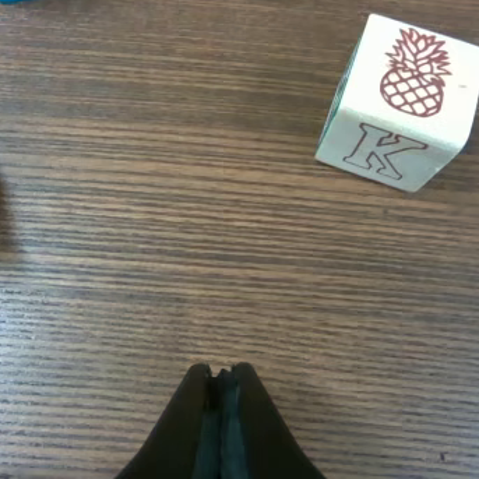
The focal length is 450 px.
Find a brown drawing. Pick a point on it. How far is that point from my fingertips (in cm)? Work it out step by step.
Where the fingertips would meet: at (219, 389), depth ≈ 9.5 cm
Brown drawing: at (421, 60), depth ≈ 10.8 cm
Ahead = object depth − fingertip depth = 10.8 − 9.5 = 1.3 cm
Right of the fingertips ≈ 4.8 cm
Down from the fingertips ≈ -7.4 cm
Total distance = √(ahead² + right² + down²) = √(1.3² + 4.8² + (-7.4)²) = 8.9 cm
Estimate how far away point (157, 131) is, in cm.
13.5
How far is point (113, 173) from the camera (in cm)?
13.0
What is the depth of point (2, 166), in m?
0.13
